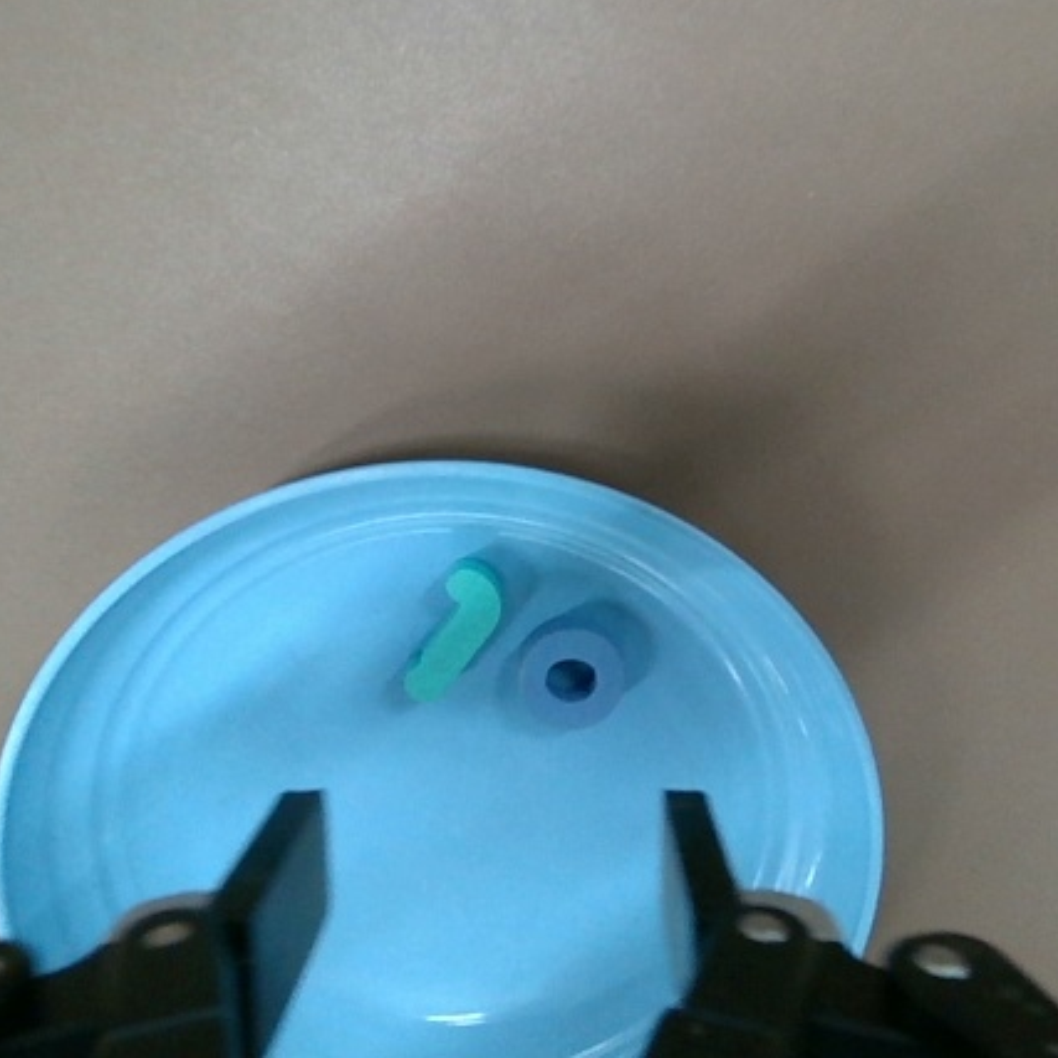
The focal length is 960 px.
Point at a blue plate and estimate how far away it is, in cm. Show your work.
Position in the image: (234, 672)
Opposite edges: (1, 759), (870, 759)
Apparent size = 870 − 1 = 869 px
Real size ≈ 18.5 cm
Distance = focal length × real size / apparent size = 960 × 18.5 / 869 = 20.4 cm
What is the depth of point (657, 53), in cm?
19.5
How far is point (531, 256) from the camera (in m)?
0.203
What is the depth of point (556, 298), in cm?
20.5
